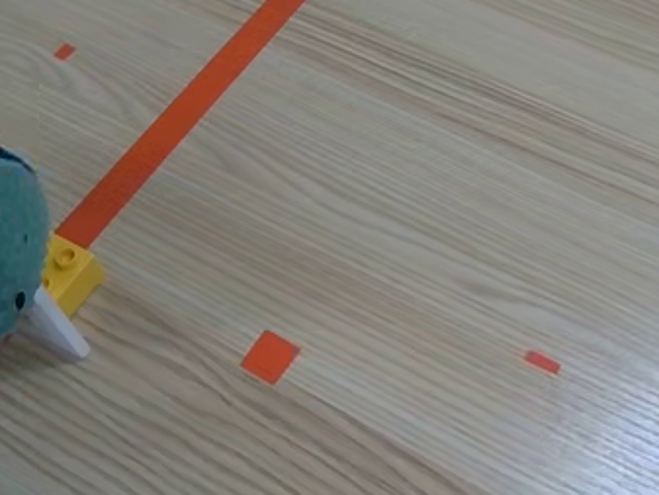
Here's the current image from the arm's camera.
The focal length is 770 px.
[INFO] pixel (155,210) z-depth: 15.3 in
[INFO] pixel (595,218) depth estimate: 14.6 in
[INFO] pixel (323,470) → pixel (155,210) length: 5.9 in
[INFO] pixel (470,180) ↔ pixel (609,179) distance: 2.9 in
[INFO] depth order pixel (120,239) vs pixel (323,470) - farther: Pixel (120,239)
